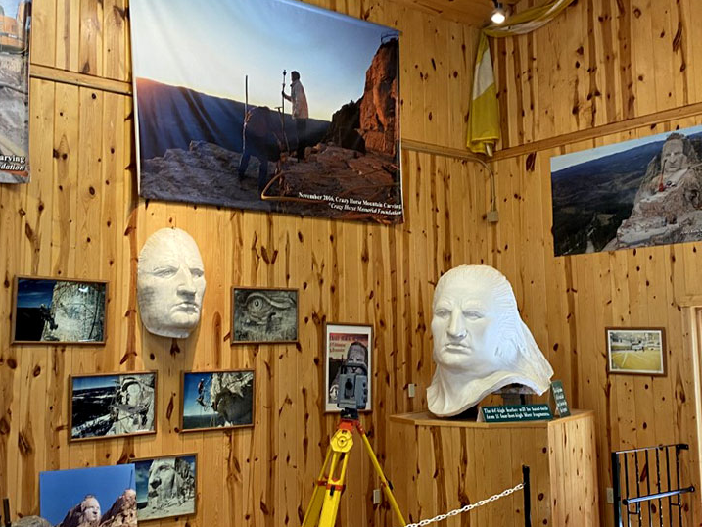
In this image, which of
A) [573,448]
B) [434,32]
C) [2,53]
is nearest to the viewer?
[2,53]

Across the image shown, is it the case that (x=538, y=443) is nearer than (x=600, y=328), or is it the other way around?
(x=538, y=443)

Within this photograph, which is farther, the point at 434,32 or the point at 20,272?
the point at 434,32

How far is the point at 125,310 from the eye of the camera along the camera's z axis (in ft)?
17.9

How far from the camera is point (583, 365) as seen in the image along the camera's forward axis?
280 inches

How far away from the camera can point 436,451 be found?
576cm

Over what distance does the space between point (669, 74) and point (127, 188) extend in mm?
4381

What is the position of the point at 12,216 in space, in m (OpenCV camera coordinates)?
(-2.14, -0.29, 5.02)

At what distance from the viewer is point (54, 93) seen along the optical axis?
5.27m

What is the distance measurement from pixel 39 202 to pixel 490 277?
312cm

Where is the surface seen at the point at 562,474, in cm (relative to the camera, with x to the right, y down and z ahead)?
(148, 148, 581)

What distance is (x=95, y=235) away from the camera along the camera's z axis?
537cm

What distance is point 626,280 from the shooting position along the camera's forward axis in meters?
6.85

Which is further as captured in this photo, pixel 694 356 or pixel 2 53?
pixel 694 356

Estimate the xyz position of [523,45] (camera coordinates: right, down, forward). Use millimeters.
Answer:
(1631, -2072, 7768)

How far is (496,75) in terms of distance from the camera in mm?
7956

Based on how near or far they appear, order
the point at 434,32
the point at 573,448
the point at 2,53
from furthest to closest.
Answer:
the point at 434,32 > the point at 573,448 > the point at 2,53

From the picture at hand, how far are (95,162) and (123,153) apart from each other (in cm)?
23

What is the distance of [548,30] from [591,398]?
334cm

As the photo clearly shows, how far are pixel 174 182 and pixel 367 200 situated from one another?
1862 millimetres

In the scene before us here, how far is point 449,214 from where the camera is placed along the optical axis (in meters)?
7.70

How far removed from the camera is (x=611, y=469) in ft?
22.1

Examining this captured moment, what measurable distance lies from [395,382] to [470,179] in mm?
2181
